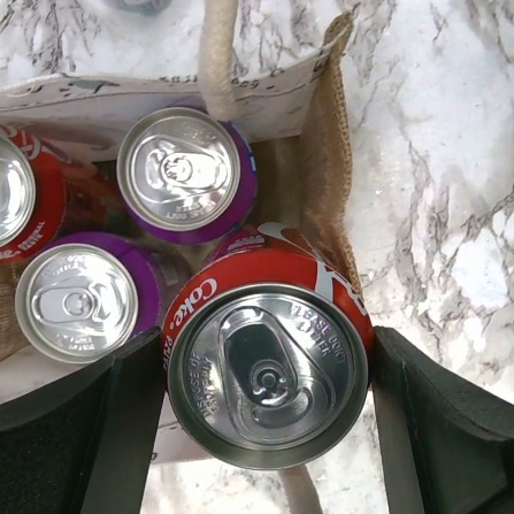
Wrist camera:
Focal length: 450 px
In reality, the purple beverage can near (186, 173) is 6cm wide.
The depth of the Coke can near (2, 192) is 20cm.
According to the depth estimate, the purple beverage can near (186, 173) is 20cm from the camera.
